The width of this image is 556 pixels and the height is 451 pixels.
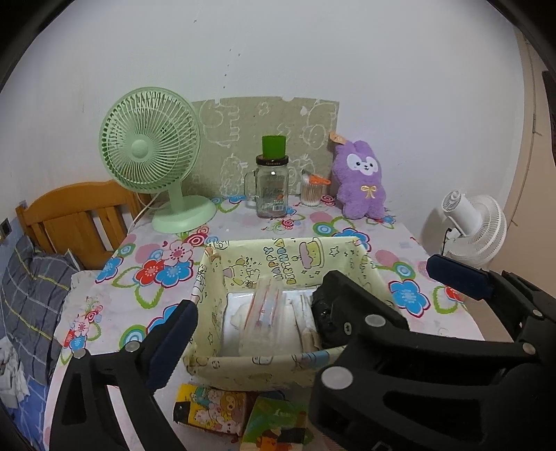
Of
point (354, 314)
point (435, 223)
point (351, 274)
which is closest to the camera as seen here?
point (354, 314)

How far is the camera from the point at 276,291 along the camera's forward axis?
0.862ft

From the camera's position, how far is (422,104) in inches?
18.04

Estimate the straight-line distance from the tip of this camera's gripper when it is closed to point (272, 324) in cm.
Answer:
10.4

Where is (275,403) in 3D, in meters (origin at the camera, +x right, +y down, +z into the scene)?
(-0.005, 0.158, 0.167)

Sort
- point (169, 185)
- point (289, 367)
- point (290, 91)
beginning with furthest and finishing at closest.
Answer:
1. point (290, 91)
2. point (169, 185)
3. point (289, 367)

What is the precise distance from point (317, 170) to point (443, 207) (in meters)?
0.458

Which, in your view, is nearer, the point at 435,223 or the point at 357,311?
the point at 357,311

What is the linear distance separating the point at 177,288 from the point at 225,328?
0.399 feet

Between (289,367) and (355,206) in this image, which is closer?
(289,367)

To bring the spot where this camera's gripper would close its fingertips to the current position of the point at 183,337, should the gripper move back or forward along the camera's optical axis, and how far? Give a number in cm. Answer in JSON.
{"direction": "back", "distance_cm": 4.0}

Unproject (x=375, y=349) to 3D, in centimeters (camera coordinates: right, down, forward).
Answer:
(3.0, 3.4, 5.6)

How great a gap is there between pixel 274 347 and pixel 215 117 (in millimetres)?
539

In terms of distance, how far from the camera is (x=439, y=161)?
57.2 cm

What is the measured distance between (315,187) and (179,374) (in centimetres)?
49.0

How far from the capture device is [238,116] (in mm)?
479

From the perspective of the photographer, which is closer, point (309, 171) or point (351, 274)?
point (351, 274)

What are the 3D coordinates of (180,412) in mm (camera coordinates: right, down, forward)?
(-101, 172, 148)

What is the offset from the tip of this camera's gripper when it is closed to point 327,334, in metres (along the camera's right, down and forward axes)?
(0.054, 0.069, 0.090)

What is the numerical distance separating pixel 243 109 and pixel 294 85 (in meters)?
0.147

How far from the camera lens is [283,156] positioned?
0.436 metres

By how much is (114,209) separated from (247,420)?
0.707 m

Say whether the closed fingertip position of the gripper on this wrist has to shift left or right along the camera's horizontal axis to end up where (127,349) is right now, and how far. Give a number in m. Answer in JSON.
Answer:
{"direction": "left", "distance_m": 0.062}

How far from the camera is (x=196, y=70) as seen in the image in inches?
15.13

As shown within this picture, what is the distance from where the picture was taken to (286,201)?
48.7cm

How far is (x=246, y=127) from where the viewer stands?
50.0cm

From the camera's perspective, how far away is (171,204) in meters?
0.471
